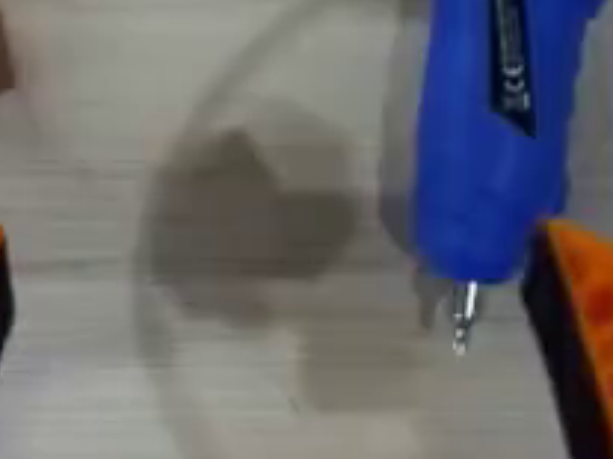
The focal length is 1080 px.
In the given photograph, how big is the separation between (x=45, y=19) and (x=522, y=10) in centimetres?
15.9

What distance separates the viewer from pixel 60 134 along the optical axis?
368mm

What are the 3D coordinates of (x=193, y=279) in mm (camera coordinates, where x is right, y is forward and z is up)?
(-39, 372, -17)

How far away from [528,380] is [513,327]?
0.019 metres

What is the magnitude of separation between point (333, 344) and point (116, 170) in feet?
0.313

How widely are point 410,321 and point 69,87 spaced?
0.463 ft

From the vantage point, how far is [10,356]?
0.377 metres

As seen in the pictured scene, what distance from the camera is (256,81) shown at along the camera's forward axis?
364 mm

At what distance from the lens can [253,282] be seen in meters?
0.372

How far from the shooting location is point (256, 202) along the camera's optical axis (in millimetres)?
369

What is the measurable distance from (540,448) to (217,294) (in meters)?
0.122

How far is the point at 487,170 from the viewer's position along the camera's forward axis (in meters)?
0.322

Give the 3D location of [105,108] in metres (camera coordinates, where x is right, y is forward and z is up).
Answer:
(-0.069, 0.367, 0.042)

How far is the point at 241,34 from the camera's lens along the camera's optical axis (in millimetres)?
363

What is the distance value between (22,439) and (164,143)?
4.60 inches

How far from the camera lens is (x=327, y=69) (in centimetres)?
36.3

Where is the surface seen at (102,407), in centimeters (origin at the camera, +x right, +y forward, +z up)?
(-7.2, 37.8, -6.2)

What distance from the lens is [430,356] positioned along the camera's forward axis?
373 millimetres
